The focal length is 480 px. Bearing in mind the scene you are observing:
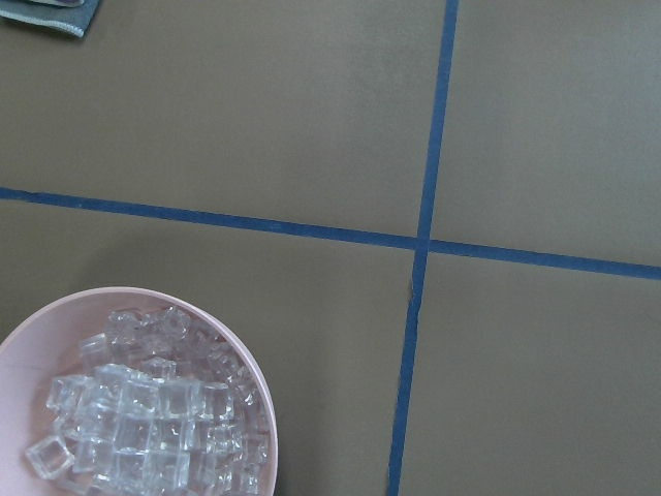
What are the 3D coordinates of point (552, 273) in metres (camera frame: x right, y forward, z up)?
(0.174, 0.378, -0.021)

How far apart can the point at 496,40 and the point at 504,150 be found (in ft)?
0.30

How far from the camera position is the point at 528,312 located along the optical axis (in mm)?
377

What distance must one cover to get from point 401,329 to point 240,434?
14.5 cm

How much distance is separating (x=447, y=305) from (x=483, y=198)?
0.09 m

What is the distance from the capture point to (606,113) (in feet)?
1.26

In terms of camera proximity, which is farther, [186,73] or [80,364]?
[186,73]

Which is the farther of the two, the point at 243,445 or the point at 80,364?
the point at 80,364

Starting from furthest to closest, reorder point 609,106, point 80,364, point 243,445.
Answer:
point 609,106
point 80,364
point 243,445

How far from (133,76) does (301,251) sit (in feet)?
0.69

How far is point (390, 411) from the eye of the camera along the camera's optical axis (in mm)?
379

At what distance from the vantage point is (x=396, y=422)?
37.8cm

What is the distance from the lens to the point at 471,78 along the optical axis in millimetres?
393

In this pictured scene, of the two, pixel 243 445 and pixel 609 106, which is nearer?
pixel 243 445

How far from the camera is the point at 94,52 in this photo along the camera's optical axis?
1.368ft

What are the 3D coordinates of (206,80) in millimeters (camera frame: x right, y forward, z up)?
(-107, 408, 142)

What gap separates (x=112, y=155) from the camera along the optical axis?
16.12 inches

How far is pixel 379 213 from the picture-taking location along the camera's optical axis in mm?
390

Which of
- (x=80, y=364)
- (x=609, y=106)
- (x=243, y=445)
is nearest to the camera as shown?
(x=243, y=445)

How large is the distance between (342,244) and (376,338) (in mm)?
81

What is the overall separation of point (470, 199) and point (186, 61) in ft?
0.88

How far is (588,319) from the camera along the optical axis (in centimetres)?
37.3

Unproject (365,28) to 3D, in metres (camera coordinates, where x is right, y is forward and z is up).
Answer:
(0.028, 0.402, 0.183)
